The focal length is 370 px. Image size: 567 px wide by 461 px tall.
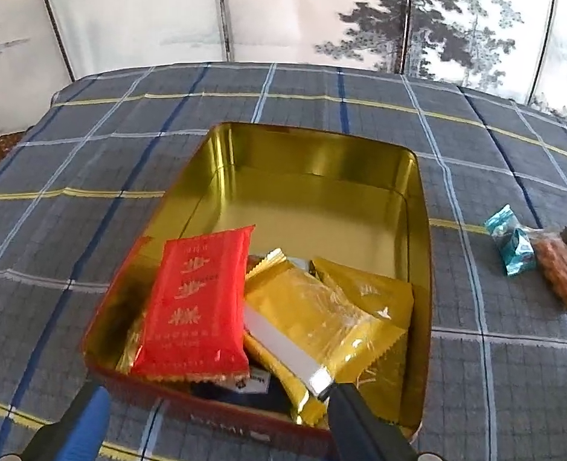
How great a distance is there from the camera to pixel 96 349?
0.174 m

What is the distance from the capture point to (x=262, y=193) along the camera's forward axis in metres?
0.326

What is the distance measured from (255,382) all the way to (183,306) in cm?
5.6

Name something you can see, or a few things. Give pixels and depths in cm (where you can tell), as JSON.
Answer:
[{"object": "tin", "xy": [416, 219]}, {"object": "red packet", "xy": [198, 303], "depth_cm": 18.7}]

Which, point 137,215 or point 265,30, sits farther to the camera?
point 265,30

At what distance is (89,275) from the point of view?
25.8 cm

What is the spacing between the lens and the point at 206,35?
0.957m

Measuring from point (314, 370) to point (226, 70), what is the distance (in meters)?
0.506

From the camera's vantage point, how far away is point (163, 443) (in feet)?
0.574

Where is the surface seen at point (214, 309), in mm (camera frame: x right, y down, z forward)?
(-35, 40, 182)

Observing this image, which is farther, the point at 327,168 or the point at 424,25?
the point at 424,25

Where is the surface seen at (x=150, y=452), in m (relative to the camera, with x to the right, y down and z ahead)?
(-0.072, 0.123, 0.170)

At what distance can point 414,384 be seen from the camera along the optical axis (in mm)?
177

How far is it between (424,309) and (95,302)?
0.724ft

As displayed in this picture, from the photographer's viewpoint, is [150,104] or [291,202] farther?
[150,104]

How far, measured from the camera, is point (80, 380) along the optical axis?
19.6cm

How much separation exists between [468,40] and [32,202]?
43.64 inches

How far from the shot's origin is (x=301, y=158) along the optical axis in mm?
329
